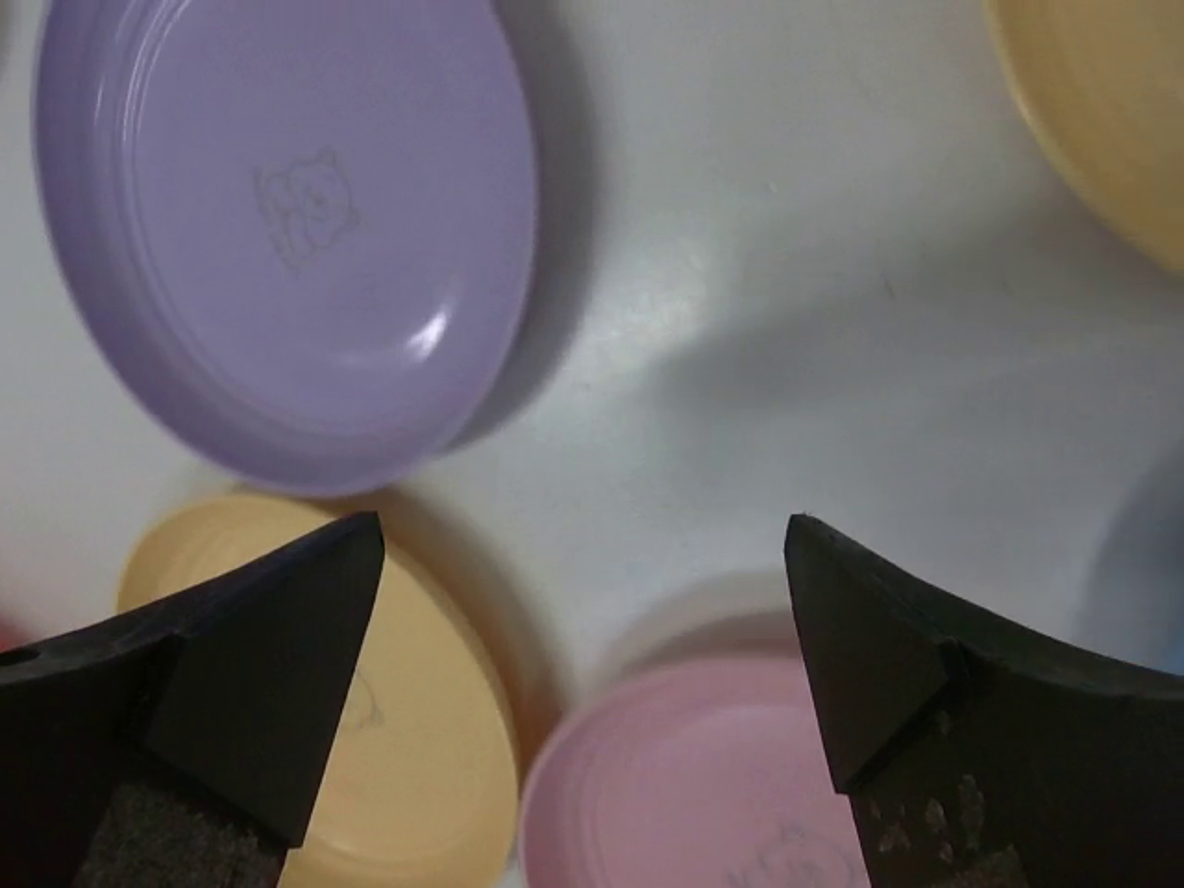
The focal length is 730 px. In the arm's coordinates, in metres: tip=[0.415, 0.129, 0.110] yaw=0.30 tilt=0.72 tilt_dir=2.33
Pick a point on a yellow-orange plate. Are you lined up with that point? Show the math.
Yellow-orange plate: at (1096, 65)
Going straight down, the gripper lands at: (694, 437)
Offset right in the image ≈ 0.095 m
Offset up in the image ≈ 0.098 m
Image right, in the arm's axes = (cos(yaw), sin(yaw)) = (cos(0.30), sin(0.30)) = (0.955, 0.296)
Image up, in the arm's axes = (-sin(yaw), cos(yaw)) = (-0.296, 0.955)
Move = offset right × image right + offset up × image up = 0.095 × (0.955, 0.296) + 0.098 × (-0.296, 0.955) = (0.062, 0.122) m
Target = tip + move = (0.415, 0.129) + (0.062, 0.122) = (0.477, 0.251) m
Distance to move = √(0.062² + 0.122²) = 0.137 m
Lined up (within 0.02 m)? 0.137 ≥ 0.02, so no
